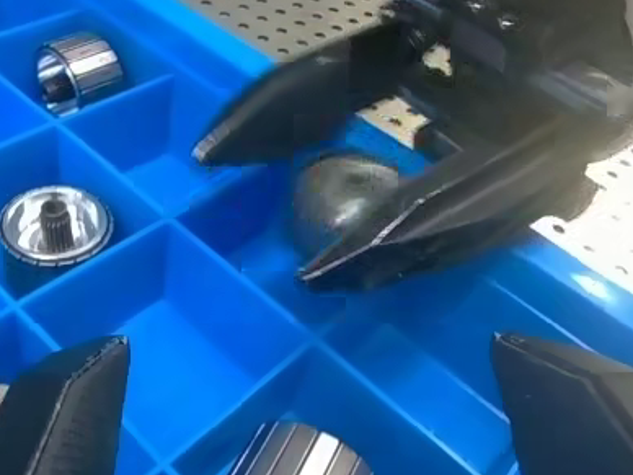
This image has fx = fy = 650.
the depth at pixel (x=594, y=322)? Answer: Approximately 17 cm
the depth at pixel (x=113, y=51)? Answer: Approximately 25 cm
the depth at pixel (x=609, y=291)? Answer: Approximately 18 cm
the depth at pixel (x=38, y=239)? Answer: Approximately 18 cm
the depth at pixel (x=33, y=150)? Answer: Approximately 20 cm
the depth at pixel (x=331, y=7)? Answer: Approximately 42 cm
